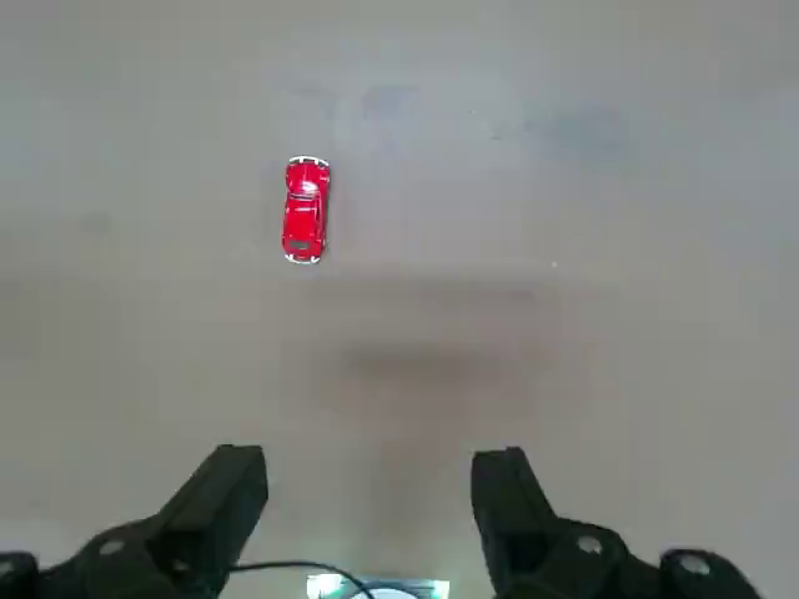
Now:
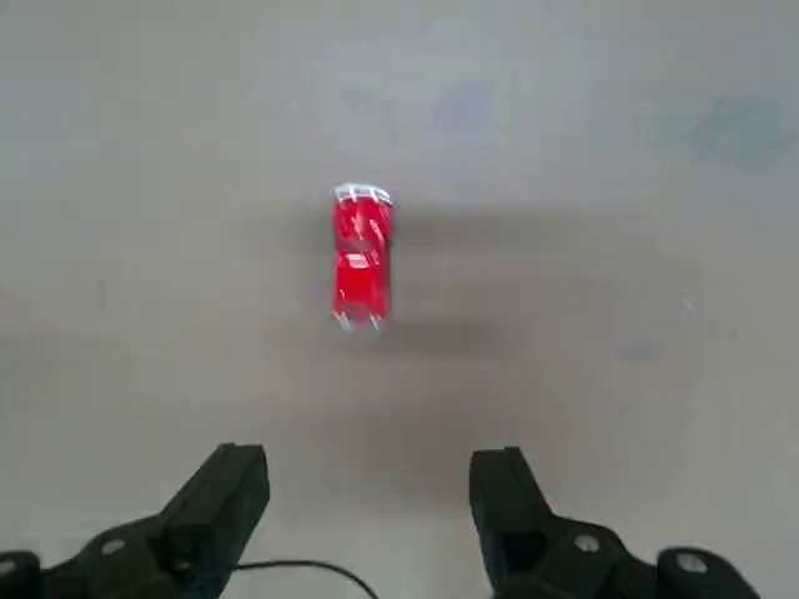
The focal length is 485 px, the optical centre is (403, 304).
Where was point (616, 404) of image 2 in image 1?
[498, 337]
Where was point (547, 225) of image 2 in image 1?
[444, 192]
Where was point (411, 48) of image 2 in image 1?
[348, 58]
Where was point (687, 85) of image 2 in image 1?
[541, 97]
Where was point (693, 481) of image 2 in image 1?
[559, 403]
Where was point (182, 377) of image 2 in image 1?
[162, 300]
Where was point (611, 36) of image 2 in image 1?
[488, 60]
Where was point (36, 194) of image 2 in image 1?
[62, 146]
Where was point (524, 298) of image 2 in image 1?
[428, 248]
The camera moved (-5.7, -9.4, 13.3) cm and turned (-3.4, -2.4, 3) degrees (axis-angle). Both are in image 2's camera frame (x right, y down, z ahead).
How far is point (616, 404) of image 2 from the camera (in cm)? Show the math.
Match in image 1: (498, 337)
Lens distortion: small
Without the rotation = (498, 337) rotated by (3.4, 2.4, -3) degrees = (520, 303)
Disparity in y = 303 - 404 = -101 px
Pixels from centre = 303 - 304 = -1 px
Depth = (focal length * move down - pixels from centre * move ahead) / disparity = (485 * (-9.4) - (-1) * 13.3) / (-101) = (-4559 - (-13.3)) / (-101) = -4545.7 / (-101) = 45.0 cm
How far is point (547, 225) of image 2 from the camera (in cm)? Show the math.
Match in image 1: (444, 192)
Lens distortion: small
Without the rotation = (444, 192) rotated by (3.4, 2.4, -3) degrees = (459, 158)
Disparity in x = 459 - 547 = -88 px
Pixels from centre = 459 - 403 = 56 px
Depth = (focal length * move right - pixels from centre * move ahead) / disparity = (485 * (-5.7) - 56 * 13.3) / (-88) = (-2764.5 - 744.8) / (-88) = -3509.3 / (-88) = 39.9 cm
